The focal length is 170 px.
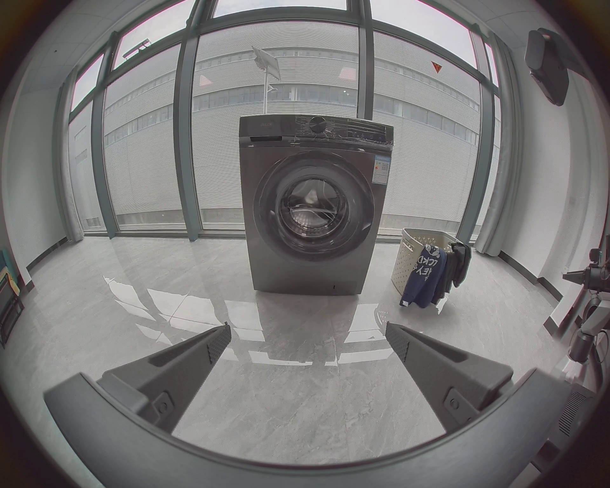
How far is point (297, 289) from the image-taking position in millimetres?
857

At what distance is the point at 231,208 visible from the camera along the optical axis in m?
1.429

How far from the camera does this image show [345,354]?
0.578 metres

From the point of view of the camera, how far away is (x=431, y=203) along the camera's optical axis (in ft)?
4.689

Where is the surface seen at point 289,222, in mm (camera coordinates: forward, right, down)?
(705, -62, -89)

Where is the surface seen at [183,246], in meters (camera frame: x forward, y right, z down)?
(1.311, -1.112, 0.025)

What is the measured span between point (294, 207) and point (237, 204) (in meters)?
0.952

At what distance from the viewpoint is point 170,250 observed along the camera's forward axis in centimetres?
123.3

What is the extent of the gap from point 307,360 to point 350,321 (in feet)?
0.917

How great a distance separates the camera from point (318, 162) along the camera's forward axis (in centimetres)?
57.7

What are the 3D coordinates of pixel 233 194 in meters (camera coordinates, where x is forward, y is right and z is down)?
(1.372, -0.626, -0.433)

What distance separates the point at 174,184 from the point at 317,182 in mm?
1476

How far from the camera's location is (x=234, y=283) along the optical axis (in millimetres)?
935

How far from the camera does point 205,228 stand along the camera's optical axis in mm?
1514

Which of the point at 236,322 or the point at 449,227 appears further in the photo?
the point at 449,227

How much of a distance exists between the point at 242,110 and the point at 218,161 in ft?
1.542

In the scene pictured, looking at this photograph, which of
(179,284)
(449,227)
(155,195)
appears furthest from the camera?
(449,227)

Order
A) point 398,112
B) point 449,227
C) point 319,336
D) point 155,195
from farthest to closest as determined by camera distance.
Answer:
point 449,227 → point 155,195 → point 398,112 → point 319,336

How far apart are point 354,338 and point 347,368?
0.148m

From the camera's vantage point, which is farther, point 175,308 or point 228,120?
point 228,120

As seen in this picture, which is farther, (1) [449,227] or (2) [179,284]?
(1) [449,227]

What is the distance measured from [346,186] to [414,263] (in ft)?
1.761

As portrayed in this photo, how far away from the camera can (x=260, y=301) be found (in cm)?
82.6
